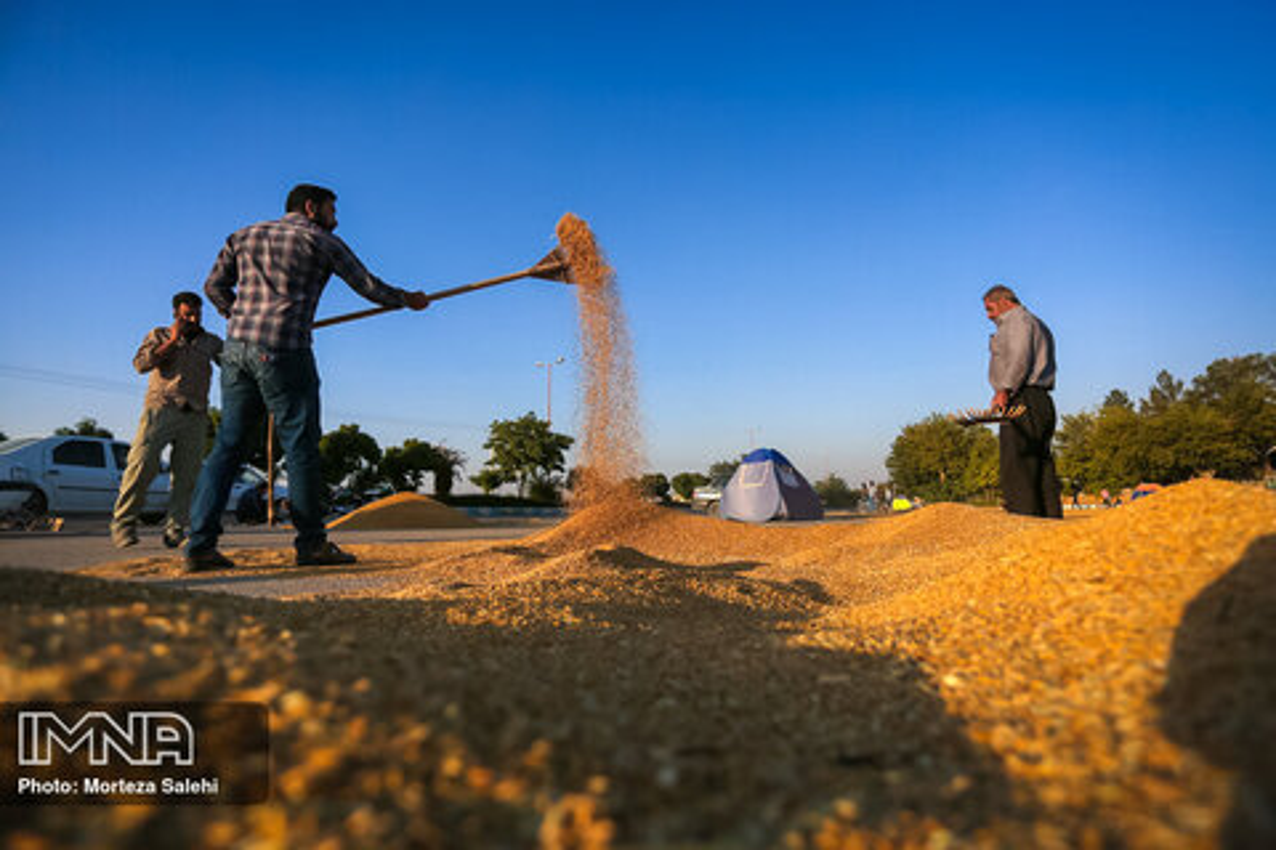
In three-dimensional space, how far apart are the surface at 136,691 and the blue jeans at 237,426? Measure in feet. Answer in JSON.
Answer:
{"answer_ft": 8.5}
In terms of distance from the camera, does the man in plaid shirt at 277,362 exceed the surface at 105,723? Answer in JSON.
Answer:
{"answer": true}
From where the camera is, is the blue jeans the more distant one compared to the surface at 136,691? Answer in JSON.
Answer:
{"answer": true}
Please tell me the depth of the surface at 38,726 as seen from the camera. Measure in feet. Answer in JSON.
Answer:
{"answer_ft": 4.9}
